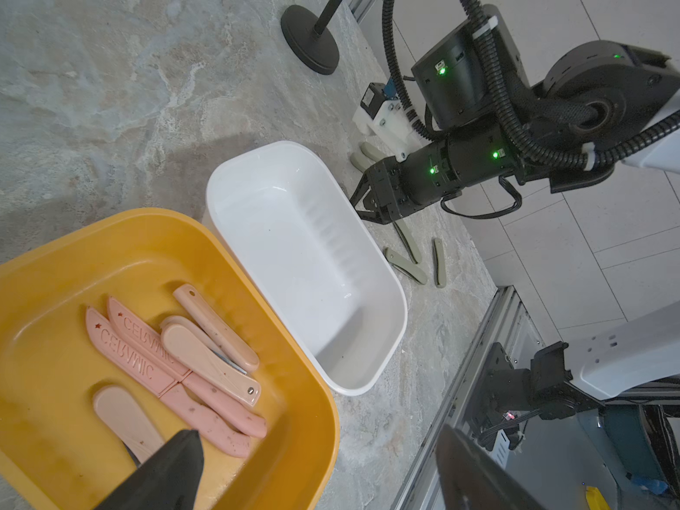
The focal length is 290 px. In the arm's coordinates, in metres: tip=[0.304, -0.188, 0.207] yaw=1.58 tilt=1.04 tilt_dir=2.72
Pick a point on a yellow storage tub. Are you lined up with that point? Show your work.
Yellow storage tub: at (16, 370)
Where the gripper would land if lowered vertically: (189, 423)
Gap right in the image ≈ -0.113 m
Gap up in the image ≈ 0.031 m
Image right, in the arm's axes = (cos(yaw), sin(yaw)) = (cos(1.58), sin(1.58)) = (-0.009, 1.000)
Image up, in the arm's axes = (-sin(yaw), cos(yaw)) = (-1.000, -0.009)
Move = gap right * image right + gap up * image up = -0.113 * (-0.009, 1.000) + 0.031 * (-1.000, -0.009) = (-0.030, -0.113) m
Goal = tip + move = (0.304, -0.188) + (-0.030, -0.113) = (0.274, -0.301) m
Length of the move = sqrt((-0.030)^2 + (-0.113)^2) = 0.117 m
Lined up (within 0.02 m)? 0.117 >= 0.02, so no
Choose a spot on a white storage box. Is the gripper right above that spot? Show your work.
White storage box: at (282, 218)
Where the gripper would land if lowered vertically: (189, 423)
Gap right in the image ≈ 0.068 m
Gap up in the image ≈ 0.207 m
Image right, in the arm's axes = (cos(yaw), sin(yaw)) = (cos(1.58), sin(1.58)) = (-0.009, 1.000)
Image up, in the arm's axes = (-sin(yaw), cos(yaw)) = (-1.000, -0.009)
Move = gap right * image right + gap up * image up = 0.068 * (-0.009, 1.000) + 0.207 * (-1.000, -0.009) = (-0.208, 0.066) m
Goal = tip + move = (0.304, -0.188) + (-0.208, 0.066) = (0.096, -0.122) m
Length of the move = sqrt((-0.208)^2 + 0.066^2) = 0.218 m
Lined up (within 0.02 m)? 0.218 >= 0.02, so no
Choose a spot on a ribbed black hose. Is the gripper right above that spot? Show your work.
Ribbed black hose: at (546, 156)
Where the gripper would land if lowered vertically: (189, 423)
Gap right in the image ≈ 0.180 m
Gap up in the image ≈ 0.175 m
Image right, in the arm's axes = (cos(yaw), sin(yaw)) = (cos(1.58), sin(1.58)) = (-0.009, 1.000)
Image up, in the arm's axes = (-sin(yaw), cos(yaw)) = (-1.000, -0.009)
Move = gap right * image right + gap up * image up = 0.180 * (-0.009, 1.000) + 0.175 * (-1.000, -0.009) = (-0.177, 0.178) m
Goal = tip + move = (0.304, -0.188) + (-0.177, 0.178) = (0.127, -0.010) m
Length of the move = sqrt((-0.177)^2 + 0.178^2) = 0.251 m
Lined up (within 0.02 m)? 0.251 >= 0.02, so no
